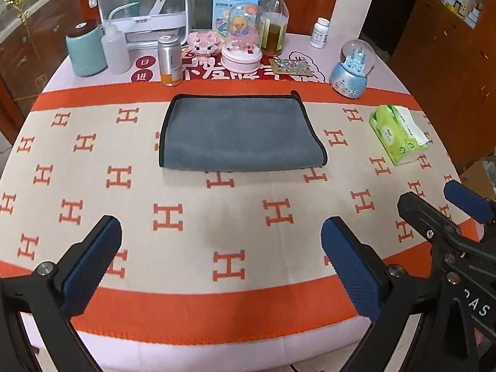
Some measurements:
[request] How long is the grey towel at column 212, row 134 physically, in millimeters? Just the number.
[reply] 293
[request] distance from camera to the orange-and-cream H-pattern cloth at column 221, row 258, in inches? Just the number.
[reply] 12.7
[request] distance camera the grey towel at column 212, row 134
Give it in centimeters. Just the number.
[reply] 44.1
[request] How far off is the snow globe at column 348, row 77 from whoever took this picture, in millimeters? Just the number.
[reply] 511
